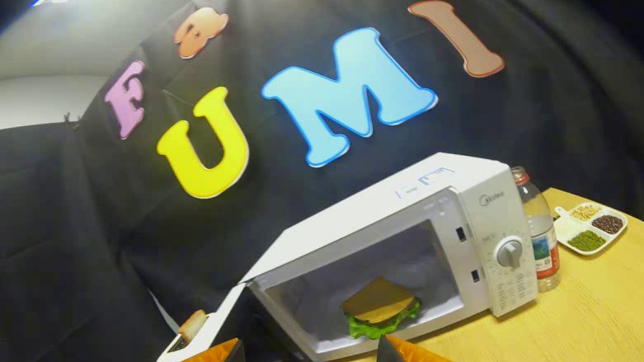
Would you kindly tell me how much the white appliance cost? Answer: I'm sorry, but its price can't be told from this photo.
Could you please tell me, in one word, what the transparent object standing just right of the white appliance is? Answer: Bottle
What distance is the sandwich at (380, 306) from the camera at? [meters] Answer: I'd say 0.374 metres.
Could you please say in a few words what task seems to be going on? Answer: Handling food at a microwave
